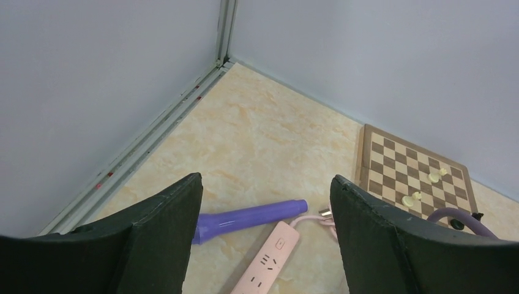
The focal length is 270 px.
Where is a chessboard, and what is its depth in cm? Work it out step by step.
Pixel: (397, 163)
Opposite edges: (358, 155), (476, 206)
Size in the image = √((476 − 358)² + (206 − 155)²) = 129 px
Real size ≈ 29.6 cm
Depth = focal length × real size ÷ size in the image = 270 × 29.6 ÷ 129 = 62.0 cm
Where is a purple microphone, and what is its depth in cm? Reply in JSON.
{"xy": [218, 223], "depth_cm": 42.2}
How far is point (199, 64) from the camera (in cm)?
68.0
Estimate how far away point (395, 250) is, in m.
0.073
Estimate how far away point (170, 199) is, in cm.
10.4
